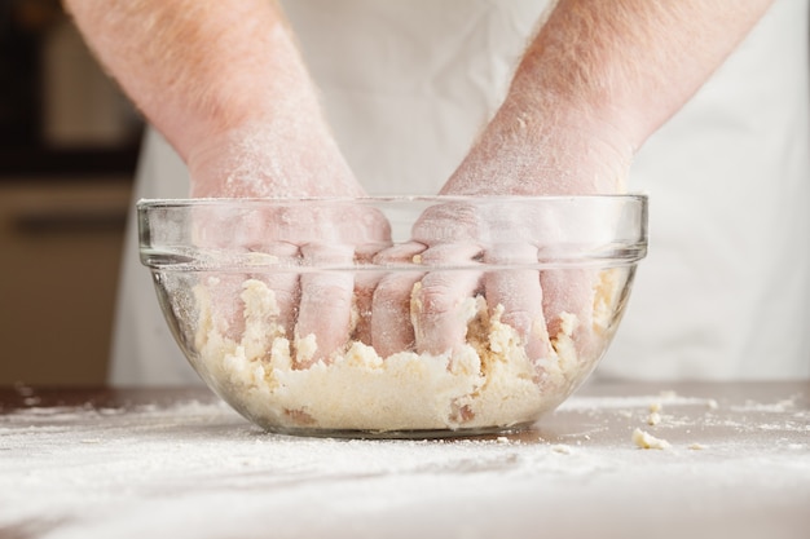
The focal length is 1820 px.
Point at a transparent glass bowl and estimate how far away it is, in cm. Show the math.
Pixel: (394, 304)
Endpoints: (161, 304), (626, 300)
Size in pixels = sqrt((626 - 161)**2 + (304 - 300)**2) = 465 px
Physical size ~ 22.0 cm
Depth = focal length * physical size / size in pixels = 1820 * 22.0 / 465 = 86.1 cm
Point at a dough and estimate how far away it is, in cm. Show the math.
Pixel: (395, 378)
Endpoints: (193, 362), (585, 374)
Size in pixels = sqrt((585 - 193)**2 + (374 - 362)**2) = 392 px
Physical size ~ 18.6 cm
Depth = focal length * physical size / size in pixels = 1820 * 18.6 / 392 = 86.4 cm
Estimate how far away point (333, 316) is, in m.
0.854
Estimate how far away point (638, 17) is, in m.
0.976
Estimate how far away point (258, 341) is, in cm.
87.1
